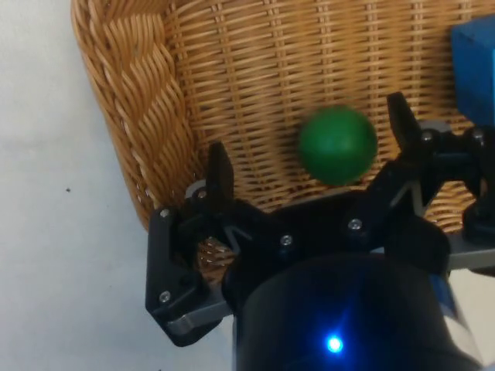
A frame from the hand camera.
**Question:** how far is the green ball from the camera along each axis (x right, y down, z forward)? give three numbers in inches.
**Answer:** (1.9, -1.1, 9.9)

